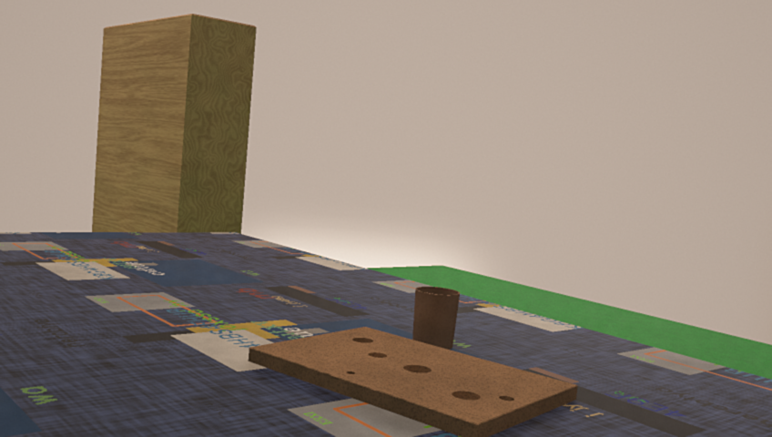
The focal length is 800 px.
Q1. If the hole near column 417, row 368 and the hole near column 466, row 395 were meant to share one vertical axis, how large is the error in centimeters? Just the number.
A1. 5.7

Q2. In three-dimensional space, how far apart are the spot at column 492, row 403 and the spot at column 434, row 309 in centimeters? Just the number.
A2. 15.8

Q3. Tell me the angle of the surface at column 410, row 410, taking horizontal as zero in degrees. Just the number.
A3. 90

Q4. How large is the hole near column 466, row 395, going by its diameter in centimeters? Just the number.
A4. 1.7

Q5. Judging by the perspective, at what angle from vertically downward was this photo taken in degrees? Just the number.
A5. 85

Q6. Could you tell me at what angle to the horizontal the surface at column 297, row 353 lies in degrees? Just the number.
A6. 0

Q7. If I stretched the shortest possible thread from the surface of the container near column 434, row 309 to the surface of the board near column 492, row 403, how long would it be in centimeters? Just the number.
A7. 1.7

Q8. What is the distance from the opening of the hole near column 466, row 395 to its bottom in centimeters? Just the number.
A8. 0.4

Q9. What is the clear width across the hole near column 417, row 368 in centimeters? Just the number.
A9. 1.9

